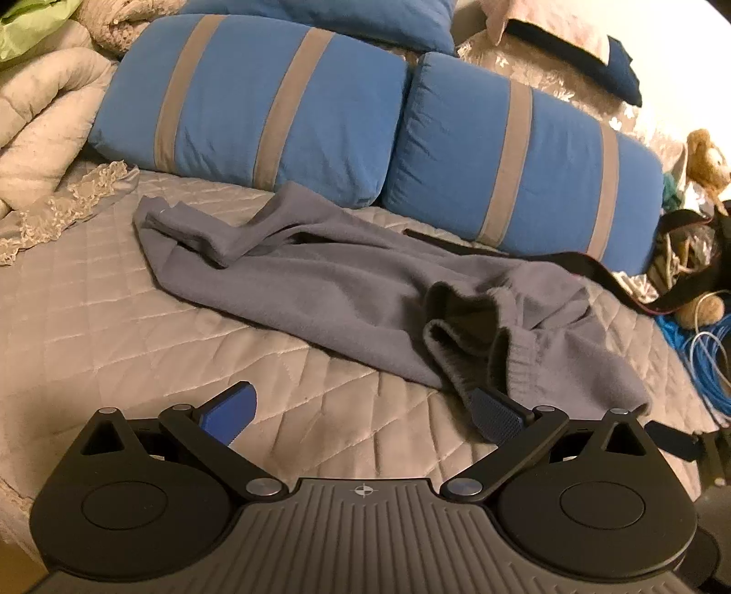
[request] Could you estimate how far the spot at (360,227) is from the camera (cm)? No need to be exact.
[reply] About 43 cm
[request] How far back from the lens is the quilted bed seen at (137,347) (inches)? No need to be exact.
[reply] About 8 in
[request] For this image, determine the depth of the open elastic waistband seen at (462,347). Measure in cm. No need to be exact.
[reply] About 27 cm
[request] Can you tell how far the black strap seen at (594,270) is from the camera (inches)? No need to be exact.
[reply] About 20 in
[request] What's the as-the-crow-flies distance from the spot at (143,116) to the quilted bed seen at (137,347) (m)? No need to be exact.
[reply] About 0.48 m
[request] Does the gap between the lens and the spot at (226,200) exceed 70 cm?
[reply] No
